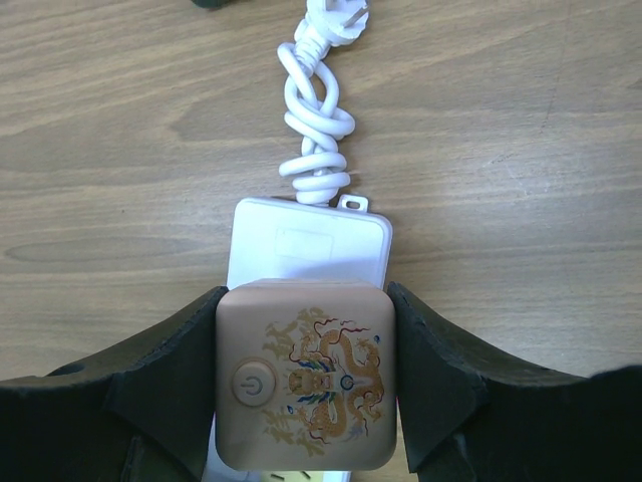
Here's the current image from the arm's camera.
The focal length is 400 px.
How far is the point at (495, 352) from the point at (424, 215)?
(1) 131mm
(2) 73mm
(1)
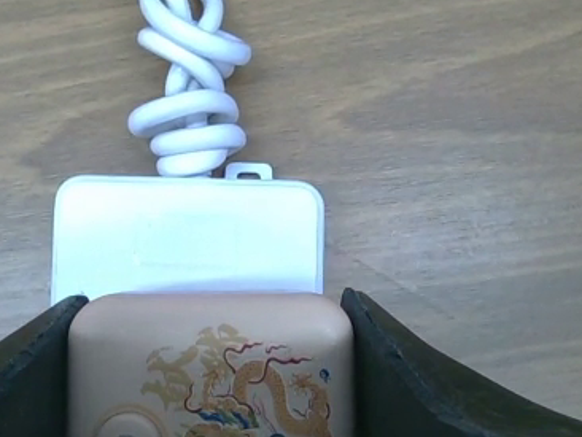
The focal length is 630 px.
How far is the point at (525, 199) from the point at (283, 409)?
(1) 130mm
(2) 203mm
(1)
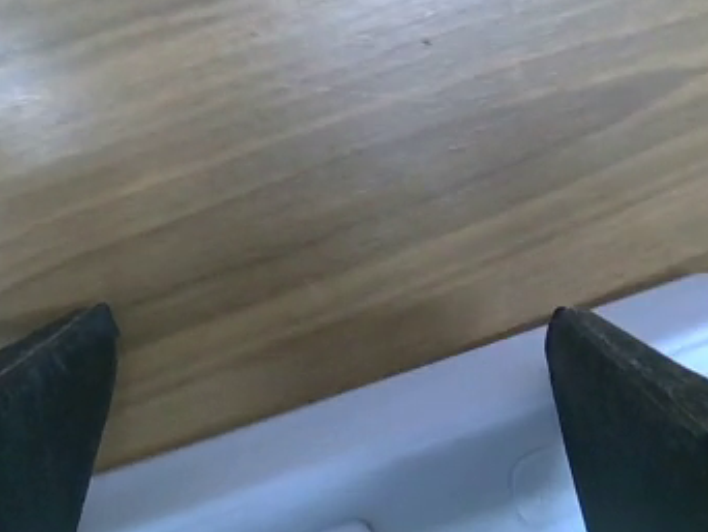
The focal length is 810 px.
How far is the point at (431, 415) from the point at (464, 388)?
10mm
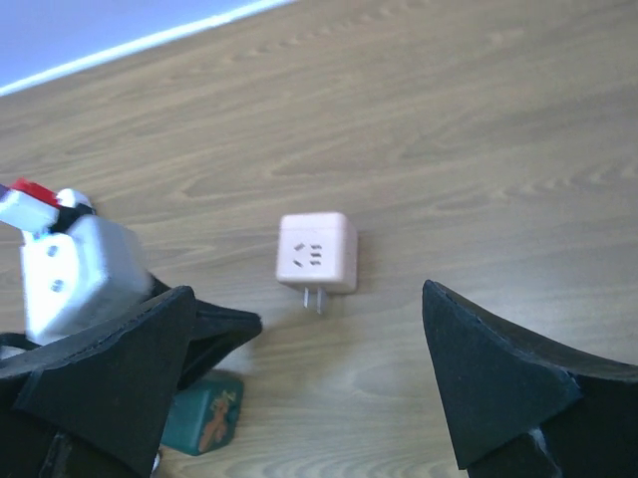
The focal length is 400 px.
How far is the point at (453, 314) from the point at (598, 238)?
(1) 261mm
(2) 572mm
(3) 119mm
(1)
